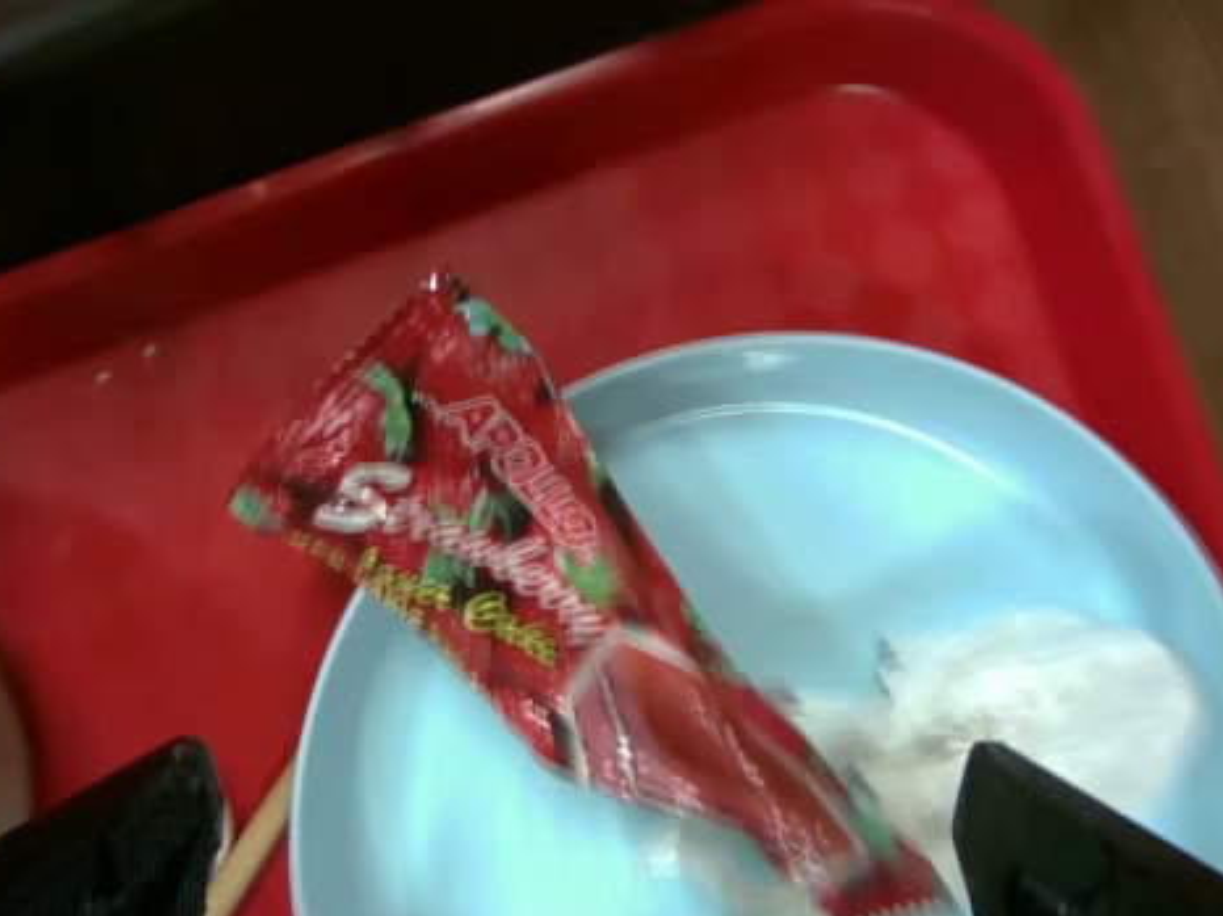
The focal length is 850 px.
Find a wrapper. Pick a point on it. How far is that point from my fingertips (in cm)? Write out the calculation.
Where the fingertips would meet: pixel (585, 783), depth ≈ 9.5 cm
Wrapper: pixel (434, 484), depth ≈ 14.3 cm
Ahead = object depth - fingertip depth = 14.3 - 9.5 = 4.8 cm
Right of the fingertips ≈ -2.5 cm
Down from the fingertips ≈ -3.3 cm
Distance = √(ahead² + right² + down²) = √(4.8² + (-2.5)² + (-3.3)²) = 6.3 cm
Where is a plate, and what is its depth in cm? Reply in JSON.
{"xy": [872, 497], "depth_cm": 16.8}
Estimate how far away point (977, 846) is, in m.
0.09
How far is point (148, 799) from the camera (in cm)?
8.0
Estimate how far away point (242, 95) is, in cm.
16.8
